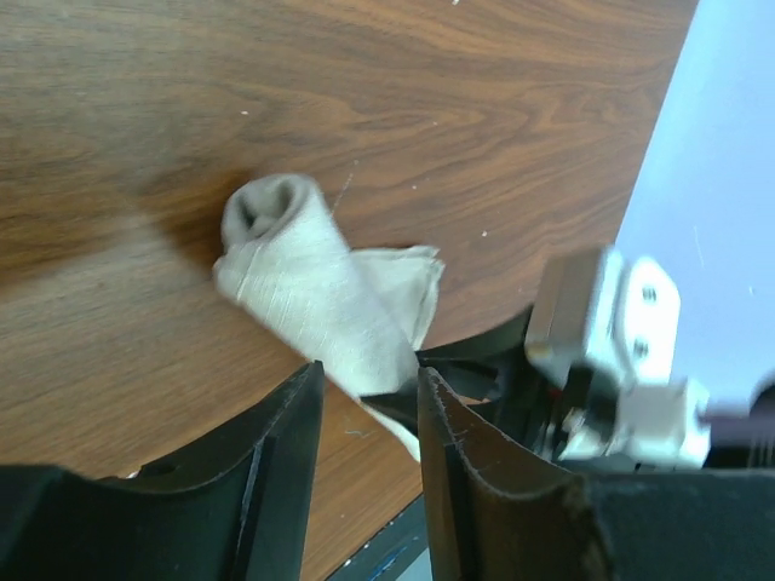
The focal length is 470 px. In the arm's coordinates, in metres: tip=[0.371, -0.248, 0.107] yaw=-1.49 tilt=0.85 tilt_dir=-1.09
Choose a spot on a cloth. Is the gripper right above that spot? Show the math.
Cloth: pixel (354, 309)
Going straight down, the gripper lands at: (249, 293)
Offset right in the picture ~ 0.044 m
Offset up in the picture ~ -0.023 m
Picture right, in the arm's axes = (cos(yaw), sin(yaw)) = (cos(-1.49), sin(-1.49)) = (0.081, -0.997)
Picture up, in the arm's axes = (-sin(yaw), cos(yaw)) = (0.997, 0.081)
Move = offset right * picture right + offset up * picture up = 0.044 * (0.081, -0.997) + (-0.023) * (0.997, 0.081) = (-0.019, -0.046) m
Goal = tip + move = (0.371, -0.248) + (-0.019, -0.046) = (0.352, -0.294) m
Length of the move = sqrt((-0.019)**2 + (-0.046)**2) = 0.050 m
Lined up (within 0.02 m)? 0.050 >= 0.02, so no
